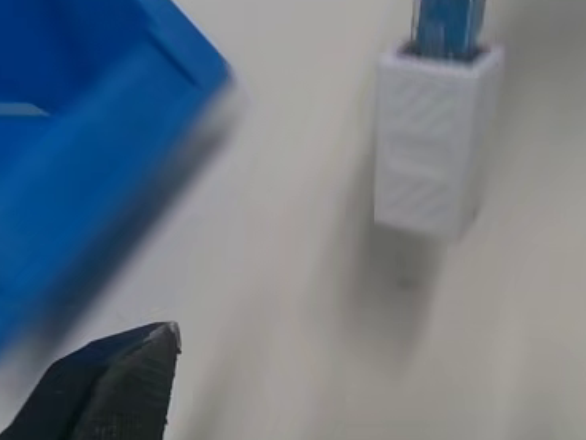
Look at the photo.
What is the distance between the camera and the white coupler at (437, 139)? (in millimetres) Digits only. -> 122
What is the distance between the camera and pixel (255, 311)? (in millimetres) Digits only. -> 173
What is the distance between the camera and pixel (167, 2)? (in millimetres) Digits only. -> 190
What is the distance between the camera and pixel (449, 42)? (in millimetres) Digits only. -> 123
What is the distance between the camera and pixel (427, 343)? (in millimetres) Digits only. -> 158
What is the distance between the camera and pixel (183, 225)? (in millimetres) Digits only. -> 199
